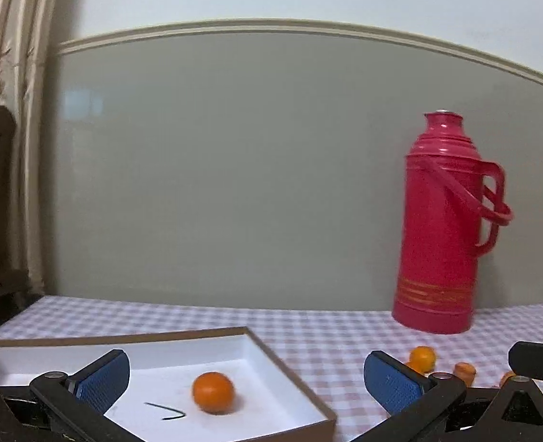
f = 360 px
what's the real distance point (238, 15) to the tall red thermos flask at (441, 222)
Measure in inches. Around 22.2 inches, point to point.
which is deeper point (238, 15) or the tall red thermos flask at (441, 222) Point (238, 15), I'd say.
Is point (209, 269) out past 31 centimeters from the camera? yes
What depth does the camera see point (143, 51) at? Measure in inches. Point (143, 51) sits about 25.6 inches away.
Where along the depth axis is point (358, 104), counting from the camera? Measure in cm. Depth: 66.1 centimeters.
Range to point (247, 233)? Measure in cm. I'd estimate 67.4 centimeters.
